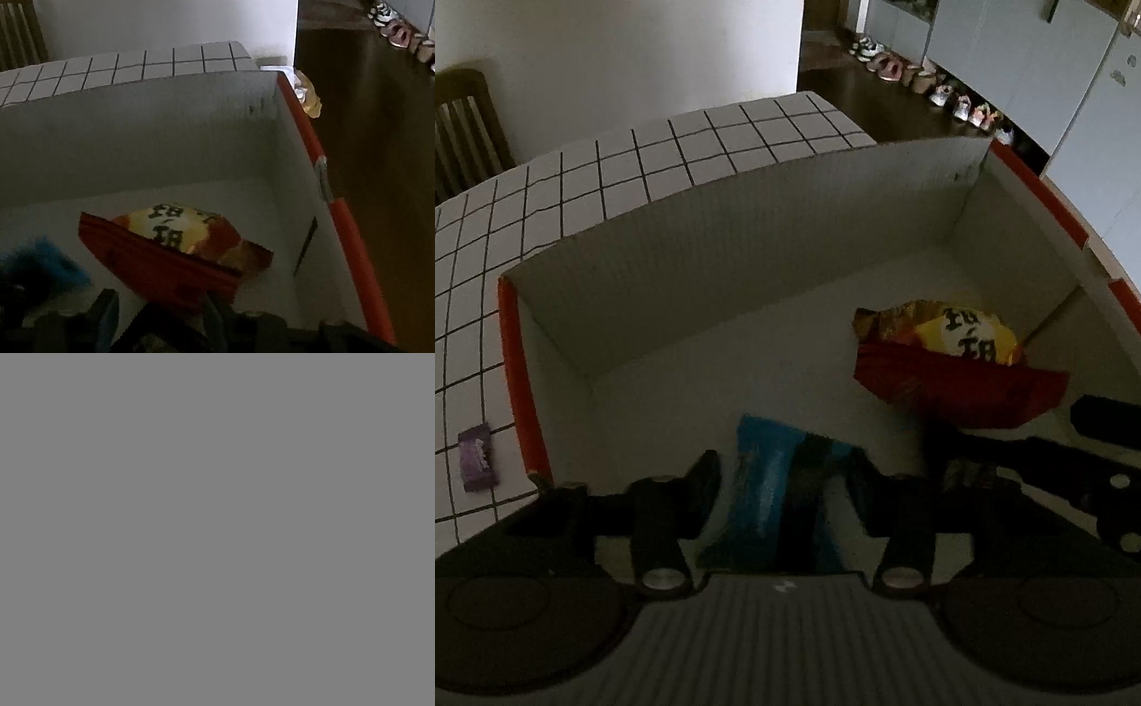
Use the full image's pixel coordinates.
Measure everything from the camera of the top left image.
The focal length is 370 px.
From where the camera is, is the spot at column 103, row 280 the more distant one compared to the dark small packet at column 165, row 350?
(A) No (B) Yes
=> (B) Yes
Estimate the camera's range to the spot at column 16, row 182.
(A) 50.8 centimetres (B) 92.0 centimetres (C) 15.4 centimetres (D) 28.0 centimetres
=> (D) 28.0 centimetres
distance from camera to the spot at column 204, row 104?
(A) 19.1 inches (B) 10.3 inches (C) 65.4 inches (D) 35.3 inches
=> (B) 10.3 inches
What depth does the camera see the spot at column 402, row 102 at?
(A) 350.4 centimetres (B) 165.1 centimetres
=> (B) 165.1 centimetres
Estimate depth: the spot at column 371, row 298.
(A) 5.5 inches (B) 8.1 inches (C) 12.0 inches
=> (A) 5.5 inches
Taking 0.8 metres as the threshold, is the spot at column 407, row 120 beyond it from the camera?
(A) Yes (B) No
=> (A) Yes
